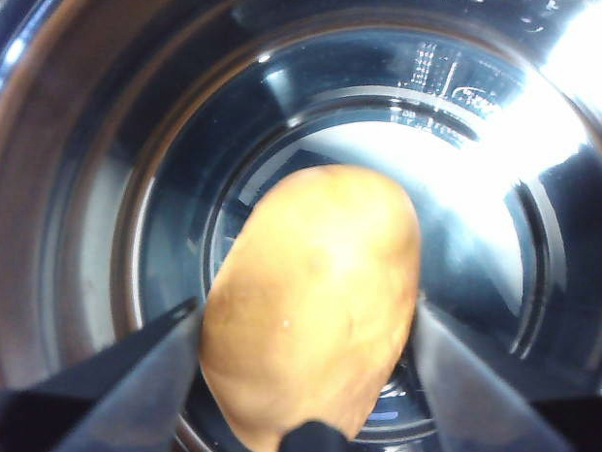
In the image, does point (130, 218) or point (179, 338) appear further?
point (130, 218)

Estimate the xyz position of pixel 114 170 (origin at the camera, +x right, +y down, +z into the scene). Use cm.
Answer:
(-6.6, -2.0, 15.7)

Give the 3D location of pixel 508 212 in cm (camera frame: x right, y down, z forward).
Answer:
(8.4, -0.5, 17.6)

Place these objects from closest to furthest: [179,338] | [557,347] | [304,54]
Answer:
[179,338] < [557,347] < [304,54]

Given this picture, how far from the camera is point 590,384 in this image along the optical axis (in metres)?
0.135

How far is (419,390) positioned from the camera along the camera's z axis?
0.166m

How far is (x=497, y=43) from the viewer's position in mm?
147

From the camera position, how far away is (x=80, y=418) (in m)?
0.079

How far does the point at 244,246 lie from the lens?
0.413 feet

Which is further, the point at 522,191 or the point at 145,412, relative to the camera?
the point at 522,191

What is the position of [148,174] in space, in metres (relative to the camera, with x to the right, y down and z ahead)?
(-0.058, -0.020, 0.169)

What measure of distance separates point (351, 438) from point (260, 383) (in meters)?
0.029

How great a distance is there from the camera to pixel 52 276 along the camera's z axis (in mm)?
140

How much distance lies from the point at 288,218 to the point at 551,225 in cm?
10.4

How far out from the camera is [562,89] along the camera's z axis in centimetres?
14.4

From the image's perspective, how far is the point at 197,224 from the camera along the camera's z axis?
18.7 cm

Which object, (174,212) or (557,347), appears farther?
(174,212)

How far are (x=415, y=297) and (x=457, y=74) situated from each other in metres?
0.090

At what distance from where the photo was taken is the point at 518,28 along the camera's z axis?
0.138 metres

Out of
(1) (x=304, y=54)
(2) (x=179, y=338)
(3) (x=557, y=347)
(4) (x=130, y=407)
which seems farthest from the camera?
(1) (x=304, y=54)

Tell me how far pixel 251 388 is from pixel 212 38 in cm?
11.5

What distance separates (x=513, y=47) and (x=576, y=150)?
41 mm

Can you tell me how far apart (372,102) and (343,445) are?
143 millimetres
